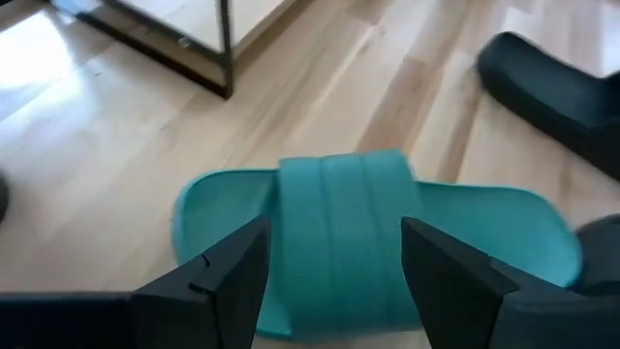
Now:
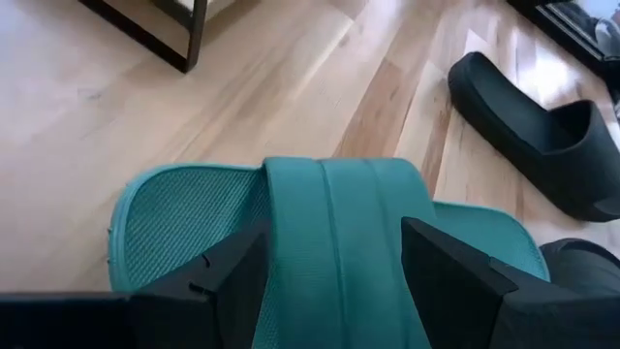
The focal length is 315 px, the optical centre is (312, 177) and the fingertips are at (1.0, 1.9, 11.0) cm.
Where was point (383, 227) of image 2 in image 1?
[372, 213]
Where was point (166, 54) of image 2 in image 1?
[212, 87]
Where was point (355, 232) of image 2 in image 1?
[348, 219]
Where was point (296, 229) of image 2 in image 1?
[300, 223]
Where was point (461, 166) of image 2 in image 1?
[492, 147]
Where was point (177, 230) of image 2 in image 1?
[220, 218]
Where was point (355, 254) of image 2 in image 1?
[348, 240]
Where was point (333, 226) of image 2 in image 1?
[330, 216]
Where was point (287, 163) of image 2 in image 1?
[297, 161]
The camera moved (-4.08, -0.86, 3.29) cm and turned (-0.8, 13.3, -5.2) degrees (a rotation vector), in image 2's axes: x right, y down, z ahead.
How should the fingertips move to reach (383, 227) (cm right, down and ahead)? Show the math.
Match in image 1: (372, 213)
Lens distortion: small
Without the rotation = (372, 213) rotated by (0.8, -13.3, 5.2) degrees = (295, 210)
Disparity in x = 295 - 383 = -88 px
Pixels from centre = 295 - 312 = -17 px
Depth = (focal length · move right - pixels from centre · move ahead) / disparity = (315 · (-4.08) - (-17) · 3.29) / (-88) = (-1285.2 - (-55.93)) / (-88) = -1229.27 / (-88) = 14.0 cm
Right of the camera = (x - centre x) · depth / focal length = (383 - 312) · 14.0 / 315 = 3.2 cm
Down from the camera = (y - centre y) · depth / focal length = (227 - 177) · 14.0 / 315 = 2.2 cm
Offset = (right, down, depth) - fingertips = (3.2, 2.2, 14.0) - (1.0, 1.9, 11.0) = (2.2, 0.3, 3.0) cm
If I closed now, would that point be between the fingertips? no
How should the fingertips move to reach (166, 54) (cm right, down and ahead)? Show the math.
Match in image 1: (212, 87)
Lens distortion: small
Without the rotation = (212, 87) rotated by (0.8, -13.3, 5.2) degrees = (133, 59)
Disparity in x = 133 - 166 = -33 px
Pixels from centre = 133 - 312 = -179 px
Depth = (focal length · move right - pixels from centre · move ahead) / disparity = (315 · (-4.08) - (-179) · 3.29) / (-33) = (-1285.2 - (-588.91)) / (-33) = -696.29 / (-33) = 21.1 cm
Right of the camera = (x - centre x) · depth / focal length = (166 - 312) · 21.1 / 315 = -9.8 cm
Down from the camera = (y - centre y) · depth / focal length = (54 - 177) · 21.1 / 315 = -8.2 cm
Offset = (right, down, depth) - fingertips = (-9.8, -8.2, 21.1) - (1.0, 1.9, 11.0) = (-10.8, -10.1, 10.1) cm
If I closed now, would that point be between the fingertips? no
